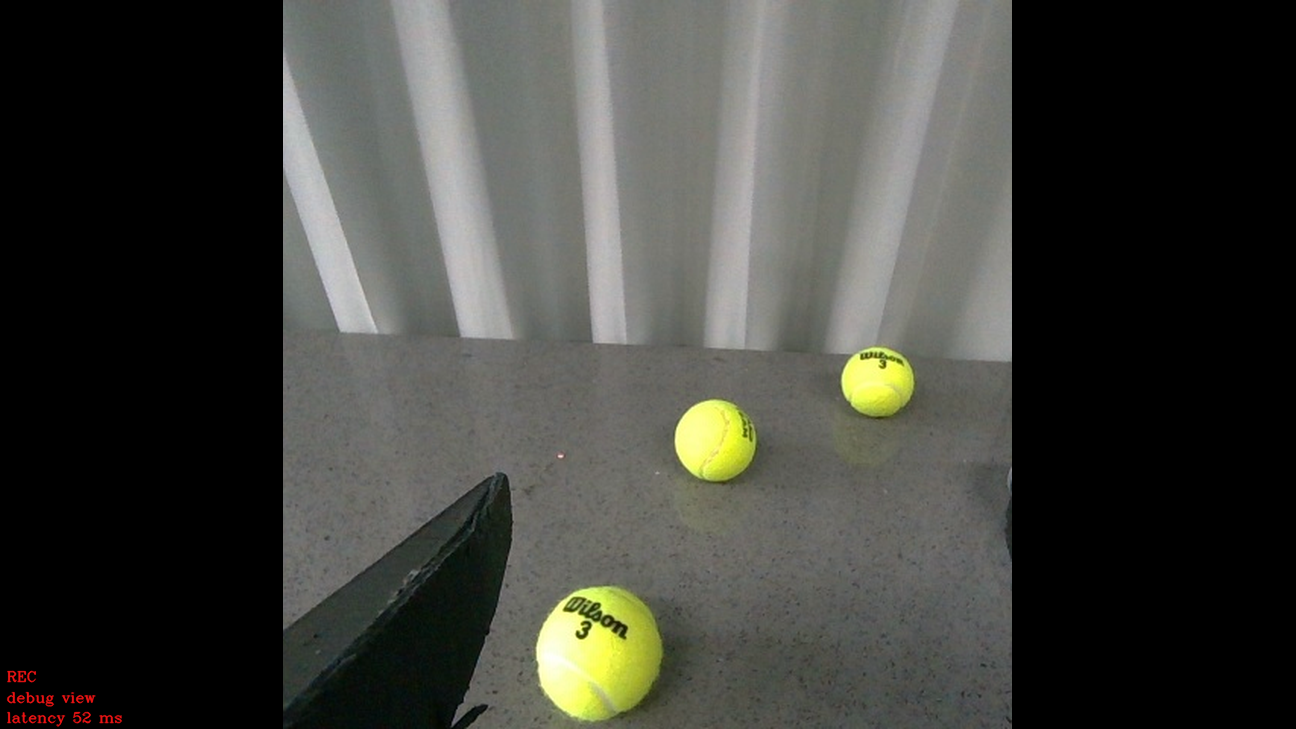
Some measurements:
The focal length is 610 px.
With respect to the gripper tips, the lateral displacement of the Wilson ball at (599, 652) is 0.059 m left.
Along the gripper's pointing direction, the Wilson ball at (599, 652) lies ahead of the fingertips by 0.117 m.
